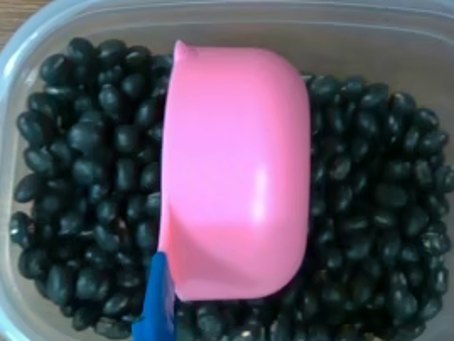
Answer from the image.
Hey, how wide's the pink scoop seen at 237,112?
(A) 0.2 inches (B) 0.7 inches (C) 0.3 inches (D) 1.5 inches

D

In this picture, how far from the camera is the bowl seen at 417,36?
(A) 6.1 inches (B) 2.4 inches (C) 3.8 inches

A

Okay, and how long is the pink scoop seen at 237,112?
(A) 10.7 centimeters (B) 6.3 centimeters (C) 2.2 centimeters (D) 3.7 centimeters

B

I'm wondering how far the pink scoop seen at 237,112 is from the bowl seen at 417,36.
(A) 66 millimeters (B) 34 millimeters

A

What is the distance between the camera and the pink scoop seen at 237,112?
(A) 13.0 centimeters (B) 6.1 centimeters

A

